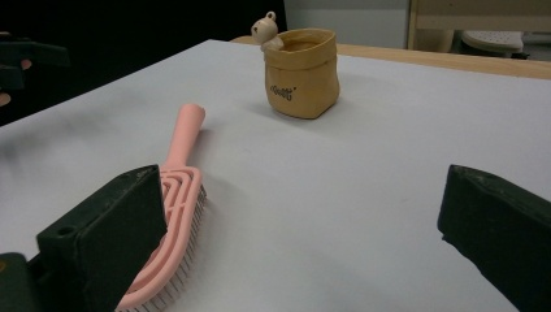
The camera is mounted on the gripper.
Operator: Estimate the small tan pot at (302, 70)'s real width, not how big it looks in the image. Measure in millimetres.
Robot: 76 mm
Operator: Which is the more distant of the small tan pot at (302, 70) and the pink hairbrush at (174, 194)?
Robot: the small tan pot
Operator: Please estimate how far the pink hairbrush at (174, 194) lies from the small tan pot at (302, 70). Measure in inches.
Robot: 6.5 in
